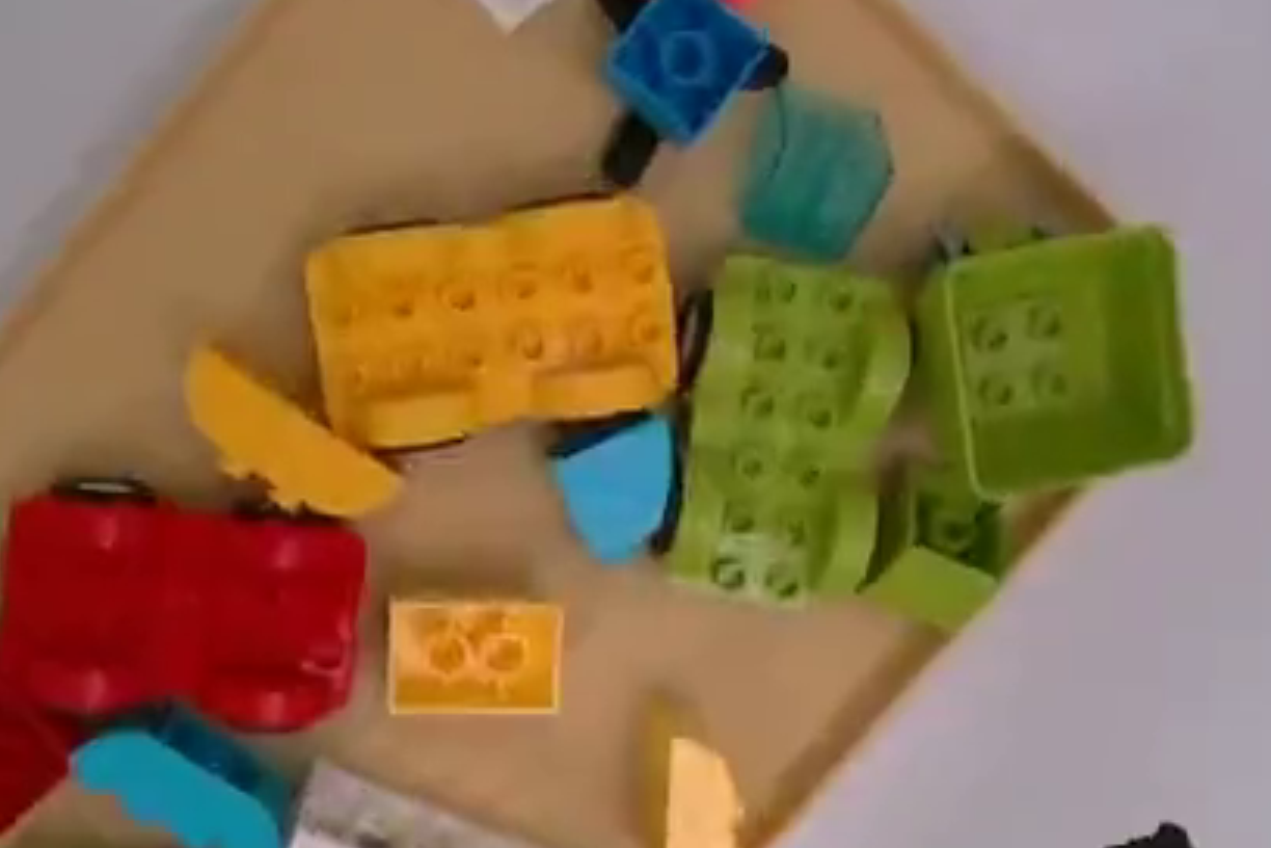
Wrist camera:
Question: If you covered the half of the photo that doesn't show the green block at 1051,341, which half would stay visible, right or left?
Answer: Right

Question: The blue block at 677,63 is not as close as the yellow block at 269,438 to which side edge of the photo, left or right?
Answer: Left

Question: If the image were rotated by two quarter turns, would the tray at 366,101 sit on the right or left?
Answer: Right

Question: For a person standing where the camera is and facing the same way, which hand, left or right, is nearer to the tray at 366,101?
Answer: Left

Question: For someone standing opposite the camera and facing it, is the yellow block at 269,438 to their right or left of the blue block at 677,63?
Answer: Right

